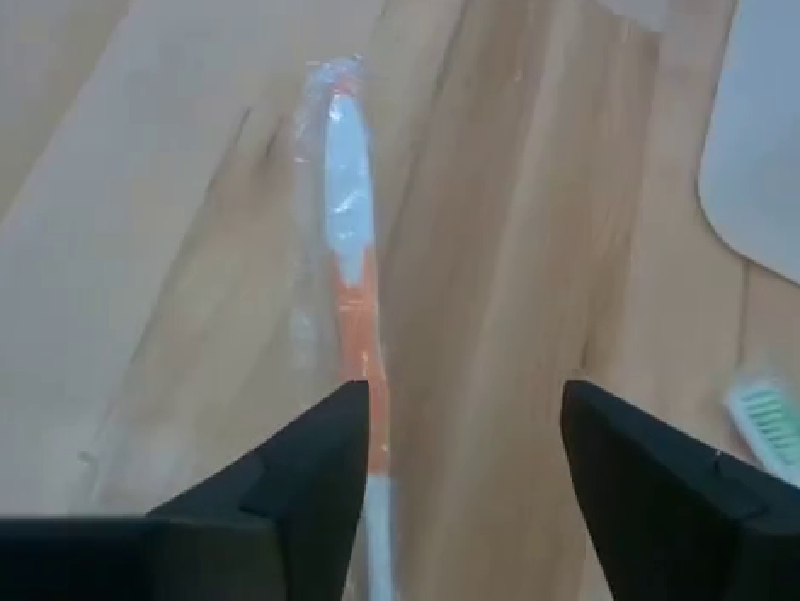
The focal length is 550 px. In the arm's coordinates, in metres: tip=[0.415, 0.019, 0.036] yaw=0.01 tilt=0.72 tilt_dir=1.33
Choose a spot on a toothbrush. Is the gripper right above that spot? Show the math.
Toothbrush: pixel (349, 242)
Where the gripper would land: (429, 424)
Error right in the picture ≈ -0.023 m
Error up in the picture ≈ 0.051 m
Picture right, in the arm's axes = (cos(yaw), sin(yaw)) = (cos(0.01), sin(0.01)) = (1.000, 0.010)
Picture up, in the arm's axes = (-sin(yaw), cos(yaw)) = (-0.010, 1.000)
Move = error right × picture right + error up × picture up = -0.023 × (1.000, 0.010) + 0.051 × (-0.010, 1.000) = (-0.024, 0.051) m
Goal = tip + move = (0.415, 0.019) + (-0.024, 0.051) = (0.391, 0.070) m
Distance to move = √((-0.024)² + 0.051²) = 0.056 m
Lined up (within 0.02 m)? 0.056 ≥ 0.02, so no
